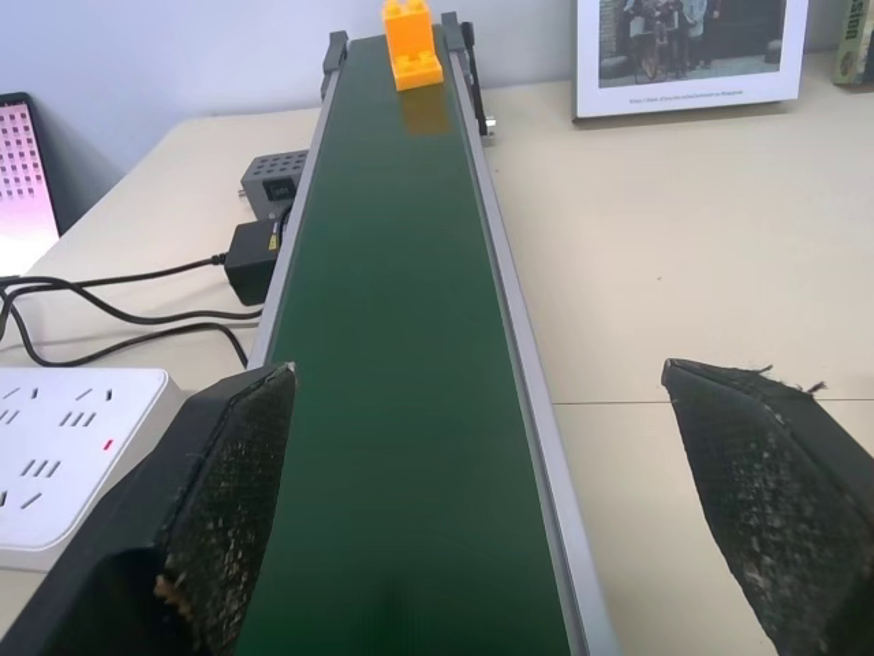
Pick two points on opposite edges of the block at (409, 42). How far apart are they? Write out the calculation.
Real size ≈ 3.4 cm
Edges: (388, 47), (434, 38)
Size in the image = √((434 - 388)² + (47 - 38)²) = 47 px
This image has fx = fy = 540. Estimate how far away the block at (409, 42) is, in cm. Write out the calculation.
Depth = focal length · real size / size in the image = 540 · 3.4 / 47 = 39.1 cm
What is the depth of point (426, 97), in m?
0.377
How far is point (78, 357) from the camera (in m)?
0.333
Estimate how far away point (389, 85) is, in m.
0.410
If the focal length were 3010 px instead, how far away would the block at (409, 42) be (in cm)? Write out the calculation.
Depth = focal length · real size / size in the image = 3010 · 3.4 / 47 = 217.7 cm
